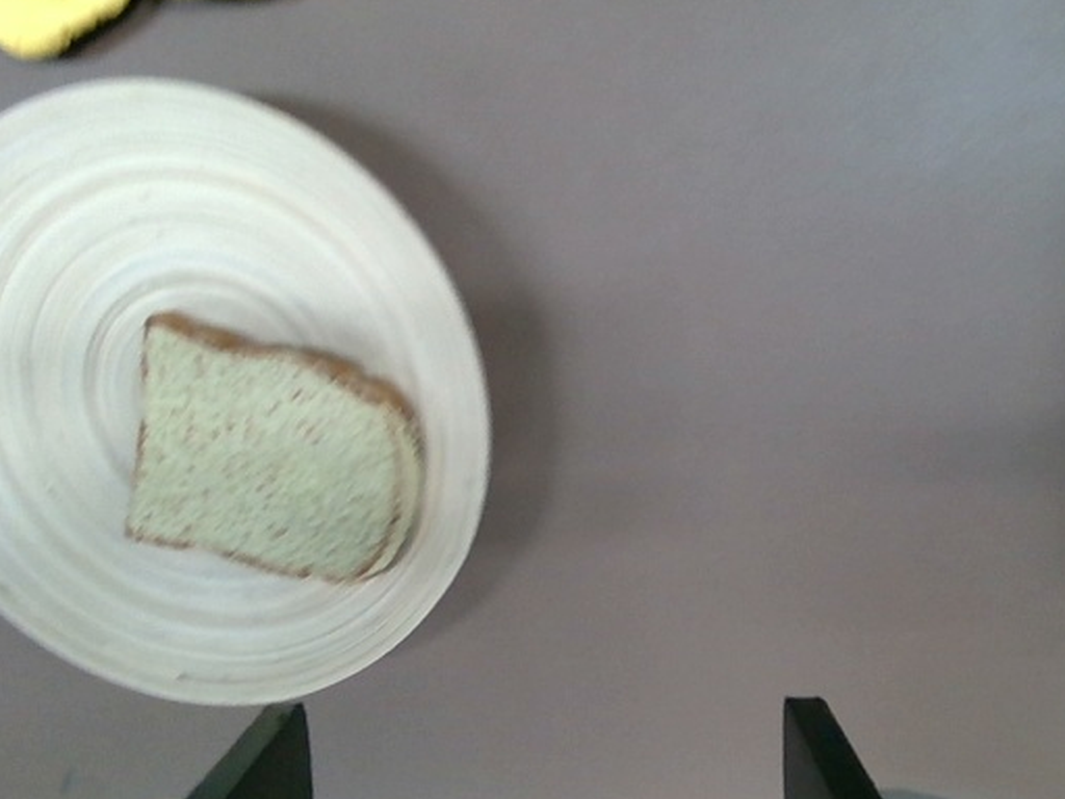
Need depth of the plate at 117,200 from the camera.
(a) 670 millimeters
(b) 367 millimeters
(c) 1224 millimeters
b
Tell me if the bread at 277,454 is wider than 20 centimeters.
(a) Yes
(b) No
b
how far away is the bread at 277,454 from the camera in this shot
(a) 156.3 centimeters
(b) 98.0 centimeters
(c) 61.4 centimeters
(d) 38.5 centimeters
d
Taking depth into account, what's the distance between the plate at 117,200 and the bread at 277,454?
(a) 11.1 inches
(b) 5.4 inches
b
